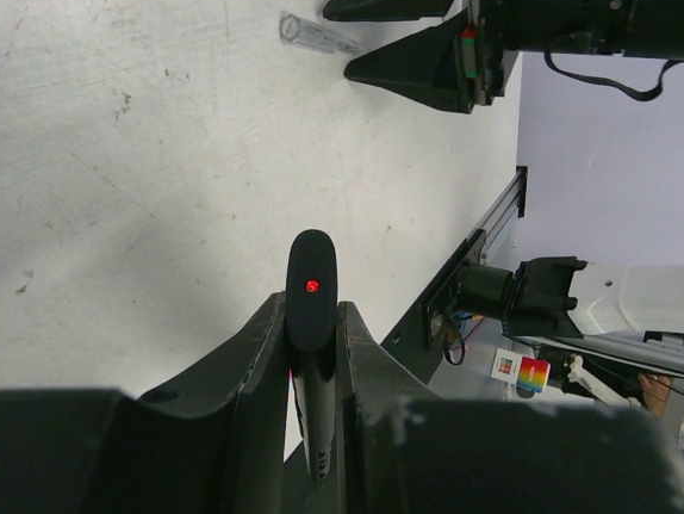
| nearest to cam (the remote at column 311, row 285|the surface at column 529, row 351) | the remote at column 311, row 285 |
| range the remote at column 311, row 285 to the strip at column 317, row 35 | 21.0 centimetres |
| the surface at column 647, row 64 → the surface at column 430, row 51 length | 49.1 centimetres |
| the strip at column 317, row 35 z-depth | 28.2 centimetres |
| closer one (the surface at column 449, row 49, the surface at column 252, row 506) | the surface at column 252, row 506 |
| depth diff the surface at column 647, row 64 - the surface at column 190, row 317 | 38.2 centimetres |
